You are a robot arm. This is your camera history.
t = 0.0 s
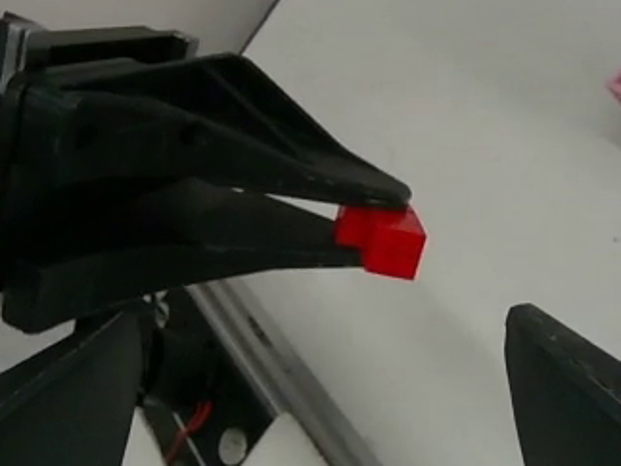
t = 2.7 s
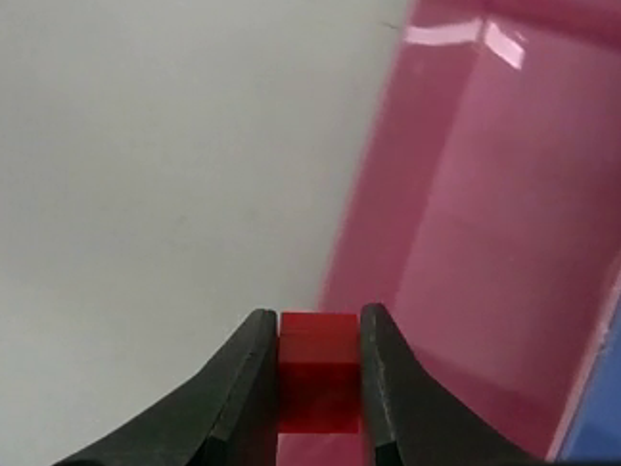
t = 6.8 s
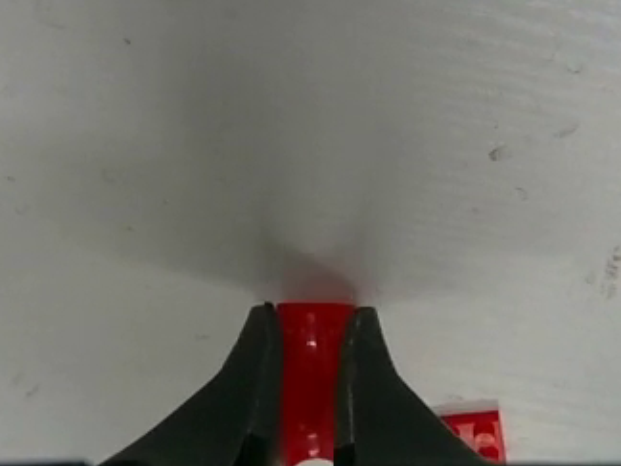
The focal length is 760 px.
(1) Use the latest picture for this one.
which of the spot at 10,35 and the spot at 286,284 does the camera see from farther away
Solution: Probably the spot at 286,284.
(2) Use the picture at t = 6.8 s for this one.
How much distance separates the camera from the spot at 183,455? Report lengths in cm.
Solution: 7.9 centimeters, roughly.
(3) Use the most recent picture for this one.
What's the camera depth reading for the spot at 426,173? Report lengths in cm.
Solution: 13.8 centimeters or so.
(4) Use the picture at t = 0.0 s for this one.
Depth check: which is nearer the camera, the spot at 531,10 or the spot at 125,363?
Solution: The spot at 125,363 is in front.
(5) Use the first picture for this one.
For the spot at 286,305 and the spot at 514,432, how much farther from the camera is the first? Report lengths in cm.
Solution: It's 16.7 centimeters deeper.
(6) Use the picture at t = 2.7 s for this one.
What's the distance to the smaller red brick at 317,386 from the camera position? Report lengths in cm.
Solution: 12.7 centimeters or so.
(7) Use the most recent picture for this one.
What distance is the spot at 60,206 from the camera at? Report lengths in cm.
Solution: Around 15.1 centimeters.
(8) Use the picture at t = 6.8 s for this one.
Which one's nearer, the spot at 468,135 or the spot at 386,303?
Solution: Looks like the spot at 468,135.
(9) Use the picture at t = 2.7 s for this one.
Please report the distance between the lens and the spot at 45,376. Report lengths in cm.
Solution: About 35.4 centimeters from the camera.
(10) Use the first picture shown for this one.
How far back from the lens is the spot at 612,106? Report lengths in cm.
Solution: Approximately 48.8 centimeters.
